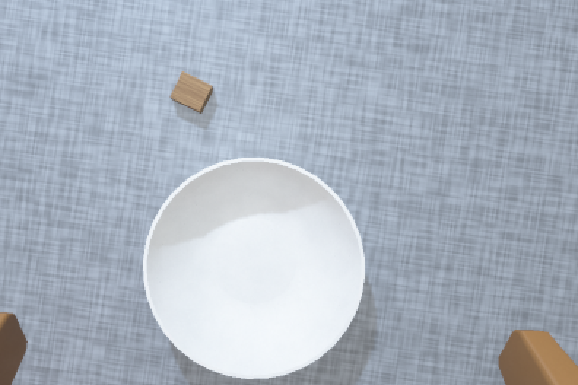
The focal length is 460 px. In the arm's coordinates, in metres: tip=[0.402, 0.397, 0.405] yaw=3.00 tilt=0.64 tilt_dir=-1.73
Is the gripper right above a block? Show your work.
Block: at (191, 92)
Spot straight below the gripper: (258, 228)
Error right in the picture: about -0.063 m
Error up in the picture: about 0.120 m
Picture right, in the arm's axes = (cos(yaw), sin(yaw)) = (cos(3.00), sin(3.00)) = (-0.990, 0.141)
Picture up, in the arm's axes = (-sin(yaw), cos(yaw)) = (-0.141, -0.990)
Move = error right * picture right + error up * picture up = -0.063 * (-0.990, 0.141) + 0.120 * (-0.141, -0.990) = (0.045, -0.128) m
New position = tip + move = (0.402, 0.397) + (0.045, -0.128) = (0.447, 0.269) m
Length of the move = sqrt(0.045^2 + (-0.128)^2) = 0.136 m
Lined up (within 0.02 m)? 0.136 >= 0.02, so no
